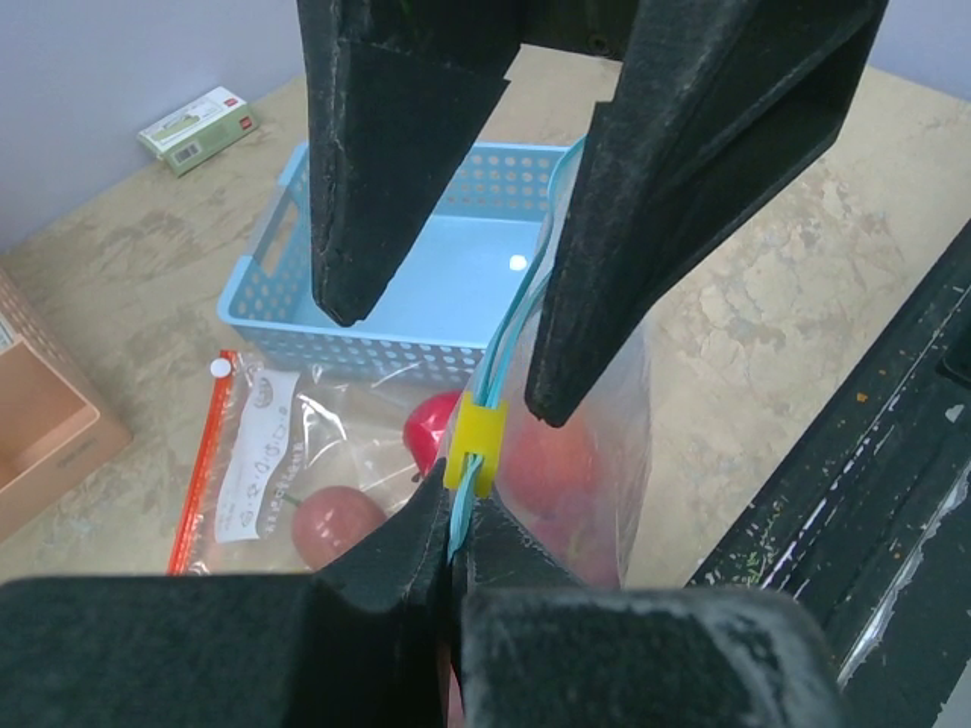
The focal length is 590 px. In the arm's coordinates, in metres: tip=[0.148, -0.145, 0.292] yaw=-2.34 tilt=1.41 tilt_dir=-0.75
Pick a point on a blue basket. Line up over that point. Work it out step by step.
Blue basket: at (466, 231)
Where the gripper would land: (515, 641)
Offset right in the picture ~ -0.038 m
Offset up in the picture ~ 0.361 m
Picture right, in the arm's axes = (cos(yaw), sin(yaw)) = (cos(-2.34), sin(-2.34)) = (-0.696, -0.718)
Picture up, in the arm's axes = (-sin(yaw), cos(yaw)) = (0.718, -0.696)
Move = offset right * picture right + offset up * picture up = -0.038 * (-0.696, -0.718) + 0.361 * (0.718, -0.696) = (0.286, -0.224) m
Goal = tip + move = (0.148, -0.145) + (0.286, -0.224) = (0.434, -0.369) m
Distance to move = sqrt(0.286**2 + (-0.224)**2) = 0.363 m
Lined up already (within 0.02 m)? 0.363 >= 0.02, so no
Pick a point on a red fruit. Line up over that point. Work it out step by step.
Red fruit: at (336, 519)
Where the gripper would land: (515, 641)
Offset right in the picture ~ -0.111 m
Offset up in the picture ~ 0.065 m
Picture right, in the arm's axes = (cos(yaw), sin(yaw)) = (cos(-2.34), sin(-2.34)) = (-0.696, -0.718)
Picture up, in the arm's axes = (-sin(yaw), cos(yaw)) = (0.718, -0.696)
Move = offset right * picture right + offset up * picture up = -0.111 * (-0.696, -0.718) + 0.065 * (0.718, -0.696) = (0.124, 0.034) m
Goal = tip + move = (0.148, -0.145) + (0.124, 0.034) = (0.272, -0.111) m
Distance to move = sqrt(0.124**2 + 0.034**2) = 0.129 m
Lined up already (within 0.02 m)? 0.129 >= 0.02, so no
